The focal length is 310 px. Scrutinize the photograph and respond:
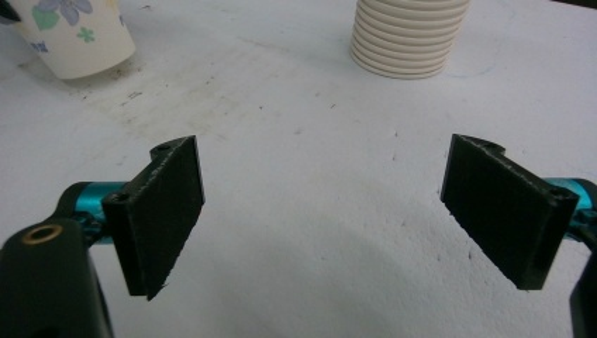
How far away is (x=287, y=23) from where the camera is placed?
270 mm

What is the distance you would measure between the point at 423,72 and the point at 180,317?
0.20m

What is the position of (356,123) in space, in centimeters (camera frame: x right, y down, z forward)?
(3.5, -2.7, 18.1)

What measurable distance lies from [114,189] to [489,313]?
13.2 cm

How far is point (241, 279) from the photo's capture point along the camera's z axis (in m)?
0.12

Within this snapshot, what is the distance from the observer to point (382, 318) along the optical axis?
0.363ft

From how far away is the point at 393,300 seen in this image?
0.377ft

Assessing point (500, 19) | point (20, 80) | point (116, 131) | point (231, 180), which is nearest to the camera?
point (231, 180)

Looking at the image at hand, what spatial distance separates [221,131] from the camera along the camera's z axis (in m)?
0.17

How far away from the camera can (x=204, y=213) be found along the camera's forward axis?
13.9 cm

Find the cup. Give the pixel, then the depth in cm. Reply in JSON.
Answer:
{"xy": [73, 33], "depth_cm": 17.3}

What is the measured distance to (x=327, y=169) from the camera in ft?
0.52

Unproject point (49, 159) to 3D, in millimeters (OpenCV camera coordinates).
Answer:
(-130, -5, 160)

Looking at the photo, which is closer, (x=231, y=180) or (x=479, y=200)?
(x=479, y=200)

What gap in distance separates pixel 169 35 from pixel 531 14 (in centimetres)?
33.0

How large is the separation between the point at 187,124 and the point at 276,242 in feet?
0.31

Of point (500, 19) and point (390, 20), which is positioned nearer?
point (390, 20)

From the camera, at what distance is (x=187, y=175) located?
0.10 metres
